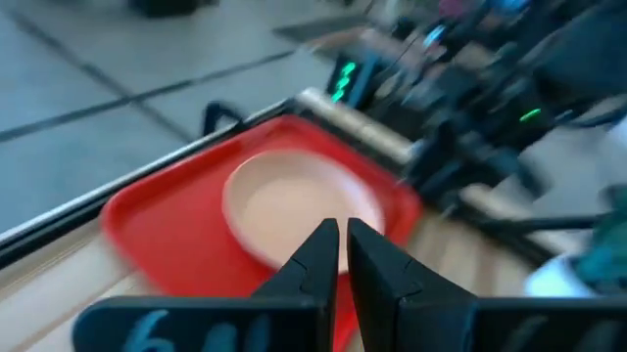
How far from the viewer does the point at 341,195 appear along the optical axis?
588 millimetres

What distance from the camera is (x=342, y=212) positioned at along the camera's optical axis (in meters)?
0.558

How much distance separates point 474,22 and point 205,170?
1.450 meters

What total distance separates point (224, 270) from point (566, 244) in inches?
26.98

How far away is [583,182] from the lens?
2.760 metres

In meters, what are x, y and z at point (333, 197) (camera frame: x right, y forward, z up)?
(0.033, 0.581, -0.033)

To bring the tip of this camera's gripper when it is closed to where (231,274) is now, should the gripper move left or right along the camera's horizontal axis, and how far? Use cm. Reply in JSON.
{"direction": "left", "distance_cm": 11.9}

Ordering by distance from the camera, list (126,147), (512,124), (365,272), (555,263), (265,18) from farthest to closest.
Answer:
(265,18), (126,147), (555,263), (512,124), (365,272)

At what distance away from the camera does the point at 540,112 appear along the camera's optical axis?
1.085ft

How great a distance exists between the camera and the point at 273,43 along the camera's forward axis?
3381 millimetres

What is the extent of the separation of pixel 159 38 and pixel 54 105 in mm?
1261

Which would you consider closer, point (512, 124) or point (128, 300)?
point (128, 300)

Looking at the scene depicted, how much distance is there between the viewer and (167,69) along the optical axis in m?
2.398

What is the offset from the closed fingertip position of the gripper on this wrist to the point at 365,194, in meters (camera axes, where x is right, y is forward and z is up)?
(0.081, 0.465, -0.009)

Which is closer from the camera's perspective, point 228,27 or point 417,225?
point 417,225

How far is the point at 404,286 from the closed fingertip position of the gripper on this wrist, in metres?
0.048

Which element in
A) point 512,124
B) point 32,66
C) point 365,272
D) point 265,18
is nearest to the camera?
point 365,272

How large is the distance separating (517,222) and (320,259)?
2.149 feet

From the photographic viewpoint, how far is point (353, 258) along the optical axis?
0.093m

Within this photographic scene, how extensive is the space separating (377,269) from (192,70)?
108.82 inches

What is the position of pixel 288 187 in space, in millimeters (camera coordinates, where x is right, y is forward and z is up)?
(-48, 563, -15)

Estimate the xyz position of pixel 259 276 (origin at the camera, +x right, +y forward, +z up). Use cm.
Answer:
(-7.5, 42.2, -13.0)

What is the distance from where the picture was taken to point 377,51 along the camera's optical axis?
1.544 metres

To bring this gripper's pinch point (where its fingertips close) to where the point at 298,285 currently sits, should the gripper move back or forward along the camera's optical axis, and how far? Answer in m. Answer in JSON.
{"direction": "back", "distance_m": 0.048}

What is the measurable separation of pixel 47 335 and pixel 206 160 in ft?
0.980

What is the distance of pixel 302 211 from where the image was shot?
0.531m

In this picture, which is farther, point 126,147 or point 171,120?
point 171,120
